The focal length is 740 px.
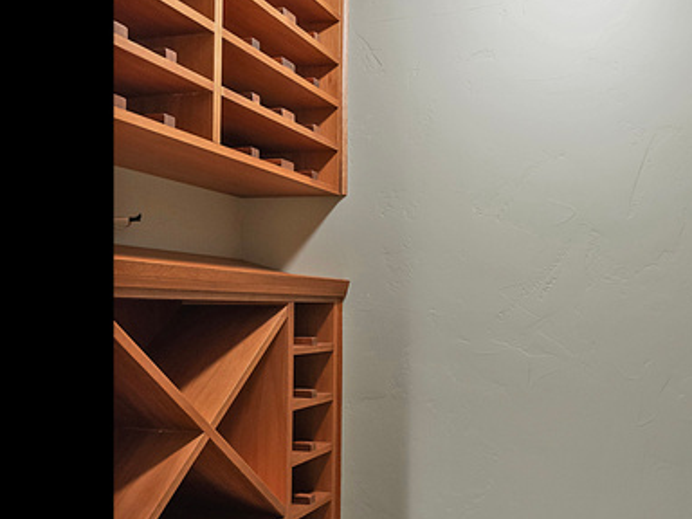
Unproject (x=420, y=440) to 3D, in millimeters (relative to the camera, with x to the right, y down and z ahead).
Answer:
(186, 450, 1806)

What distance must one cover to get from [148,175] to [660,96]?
114 cm

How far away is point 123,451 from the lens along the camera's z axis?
1.41 m

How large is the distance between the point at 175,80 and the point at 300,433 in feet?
2.80

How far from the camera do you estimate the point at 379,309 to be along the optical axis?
1.88 m

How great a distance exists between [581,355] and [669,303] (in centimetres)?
24

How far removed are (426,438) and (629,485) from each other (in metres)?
0.51

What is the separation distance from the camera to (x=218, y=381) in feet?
5.03

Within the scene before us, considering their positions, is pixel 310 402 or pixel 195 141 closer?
pixel 195 141

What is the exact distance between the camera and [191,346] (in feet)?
5.33

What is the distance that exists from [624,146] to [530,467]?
0.78 meters

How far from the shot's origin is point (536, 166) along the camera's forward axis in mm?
1723

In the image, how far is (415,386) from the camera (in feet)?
5.99

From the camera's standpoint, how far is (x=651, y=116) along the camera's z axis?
1608 millimetres

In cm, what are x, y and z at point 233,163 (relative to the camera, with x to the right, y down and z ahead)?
(-20, -18, 160)

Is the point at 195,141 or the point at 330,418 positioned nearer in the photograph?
the point at 195,141

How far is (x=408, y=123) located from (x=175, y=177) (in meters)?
0.55

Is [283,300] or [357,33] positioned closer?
[283,300]

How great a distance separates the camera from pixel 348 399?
190 cm

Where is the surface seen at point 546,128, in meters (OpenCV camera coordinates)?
(0.47, -0.31, 1.72)

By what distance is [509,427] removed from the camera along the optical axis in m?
1.71
